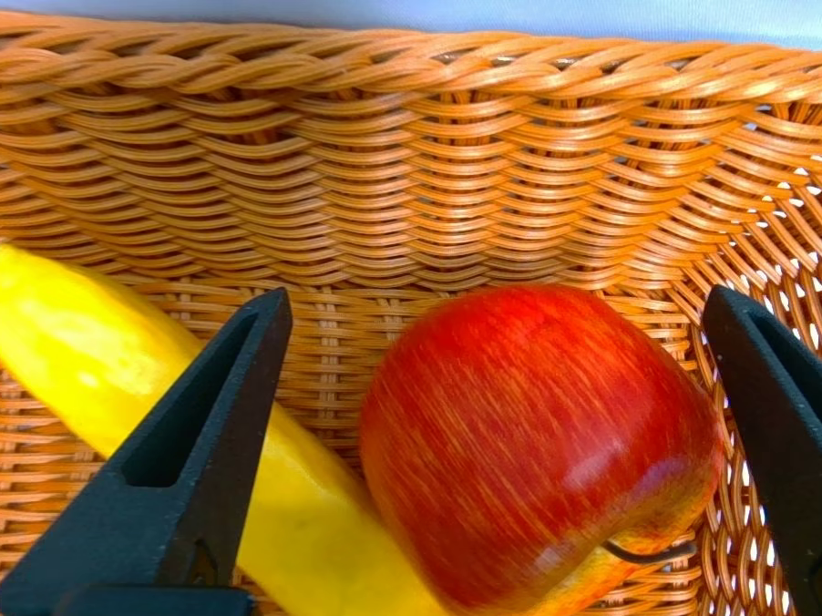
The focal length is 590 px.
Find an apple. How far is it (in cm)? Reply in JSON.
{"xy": [542, 438], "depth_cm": 11.6}
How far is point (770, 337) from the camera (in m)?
0.105
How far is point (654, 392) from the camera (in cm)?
12.0
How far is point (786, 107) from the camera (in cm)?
13.0
